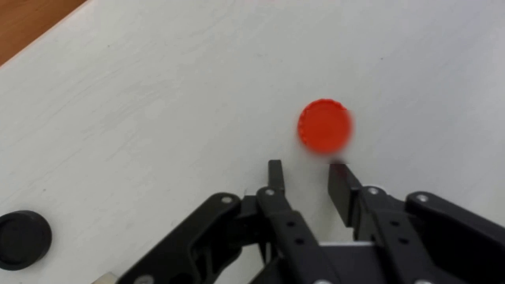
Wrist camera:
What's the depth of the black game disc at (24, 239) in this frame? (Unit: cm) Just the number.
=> 15.8
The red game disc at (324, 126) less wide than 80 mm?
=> yep
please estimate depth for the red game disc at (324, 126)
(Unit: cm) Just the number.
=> 17.1
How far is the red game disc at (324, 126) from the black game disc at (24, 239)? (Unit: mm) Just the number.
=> 179
